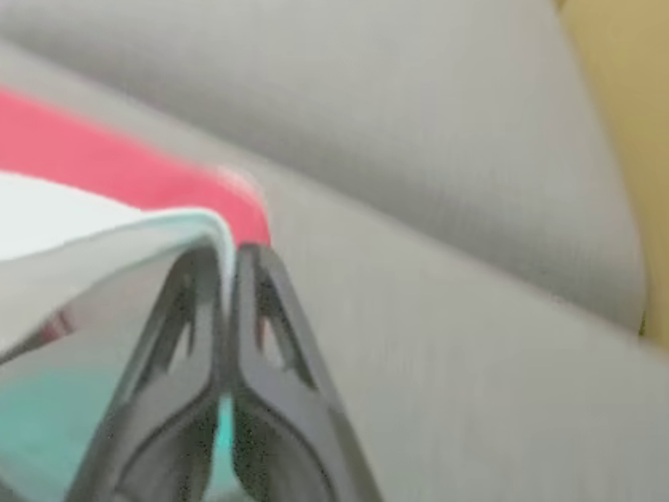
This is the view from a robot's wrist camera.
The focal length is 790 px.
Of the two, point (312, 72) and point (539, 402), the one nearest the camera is point (539, 402).
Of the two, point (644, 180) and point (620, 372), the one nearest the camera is point (620, 372).
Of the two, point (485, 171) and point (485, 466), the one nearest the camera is point (485, 466).
